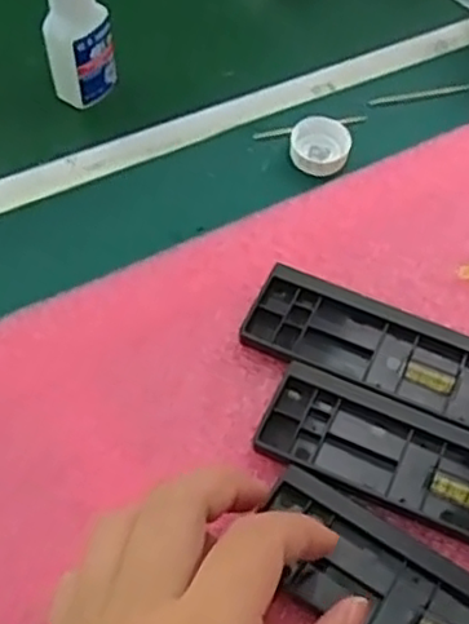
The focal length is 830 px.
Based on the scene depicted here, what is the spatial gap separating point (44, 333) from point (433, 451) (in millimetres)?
167

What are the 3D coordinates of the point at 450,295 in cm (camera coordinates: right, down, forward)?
(9.7, -0.7, 37.1)

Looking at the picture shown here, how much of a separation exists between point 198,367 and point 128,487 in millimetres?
60

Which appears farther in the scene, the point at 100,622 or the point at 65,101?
the point at 65,101

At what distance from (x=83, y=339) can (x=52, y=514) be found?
76mm

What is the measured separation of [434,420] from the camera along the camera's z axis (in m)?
0.326

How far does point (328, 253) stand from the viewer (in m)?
0.380

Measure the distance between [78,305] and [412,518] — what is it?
0.166 metres

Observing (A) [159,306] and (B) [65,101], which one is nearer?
(A) [159,306]

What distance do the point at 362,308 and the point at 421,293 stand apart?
3.3cm

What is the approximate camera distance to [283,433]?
0.326 m

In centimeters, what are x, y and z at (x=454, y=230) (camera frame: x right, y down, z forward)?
(10.4, -3.8, 39.0)

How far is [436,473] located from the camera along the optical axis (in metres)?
0.320

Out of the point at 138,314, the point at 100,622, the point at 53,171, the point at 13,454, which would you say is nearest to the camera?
the point at 100,622

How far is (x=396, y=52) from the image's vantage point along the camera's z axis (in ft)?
1.614

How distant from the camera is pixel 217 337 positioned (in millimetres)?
356

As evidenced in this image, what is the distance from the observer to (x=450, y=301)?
369 mm

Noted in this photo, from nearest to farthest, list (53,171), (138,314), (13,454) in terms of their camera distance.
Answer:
(13,454) < (138,314) < (53,171)

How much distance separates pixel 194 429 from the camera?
331 mm

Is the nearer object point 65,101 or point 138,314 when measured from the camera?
point 138,314

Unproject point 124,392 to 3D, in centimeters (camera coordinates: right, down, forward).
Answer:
(-4.5, 3.3, 33.9)

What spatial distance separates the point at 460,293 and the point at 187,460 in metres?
0.145

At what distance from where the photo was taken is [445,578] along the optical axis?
0.955 feet
